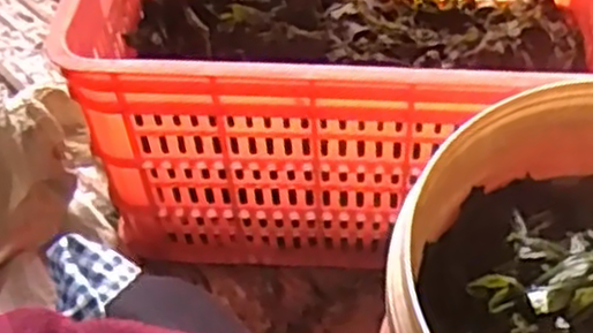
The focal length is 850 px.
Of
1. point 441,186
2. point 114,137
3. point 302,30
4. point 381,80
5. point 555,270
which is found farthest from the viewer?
point 302,30

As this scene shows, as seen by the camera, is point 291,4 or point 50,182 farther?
point 291,4

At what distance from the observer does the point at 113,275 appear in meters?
0.435

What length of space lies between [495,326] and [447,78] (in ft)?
0.700

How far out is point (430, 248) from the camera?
64.9 centimetres

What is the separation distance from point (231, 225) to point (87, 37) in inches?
9.57

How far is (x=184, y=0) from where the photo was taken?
3.063ft

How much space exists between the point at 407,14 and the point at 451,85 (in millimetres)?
342

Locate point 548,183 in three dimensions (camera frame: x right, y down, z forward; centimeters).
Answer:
(20.8, 1.4, 69.6)

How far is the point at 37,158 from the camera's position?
819mm

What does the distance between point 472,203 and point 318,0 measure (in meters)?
0.362

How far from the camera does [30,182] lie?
82.5 centimetres

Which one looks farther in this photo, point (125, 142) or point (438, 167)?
point (125, 142)

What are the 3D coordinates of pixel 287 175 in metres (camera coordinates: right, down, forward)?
(-0.008, 0.009, 0.818)

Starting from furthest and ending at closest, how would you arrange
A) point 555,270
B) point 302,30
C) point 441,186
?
1. point 302,30
2. point 441,186
3. point 555,270

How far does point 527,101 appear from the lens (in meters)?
0.629

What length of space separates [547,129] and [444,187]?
0.100 metres

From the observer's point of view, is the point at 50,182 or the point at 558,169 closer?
the point at 558,169

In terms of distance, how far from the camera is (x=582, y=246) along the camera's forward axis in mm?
570

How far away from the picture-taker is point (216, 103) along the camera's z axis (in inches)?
28.75

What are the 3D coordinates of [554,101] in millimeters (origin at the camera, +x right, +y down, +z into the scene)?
(194, -49, 632)

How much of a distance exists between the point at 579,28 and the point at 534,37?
7.9cm

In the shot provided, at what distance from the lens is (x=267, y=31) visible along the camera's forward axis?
0.921 m
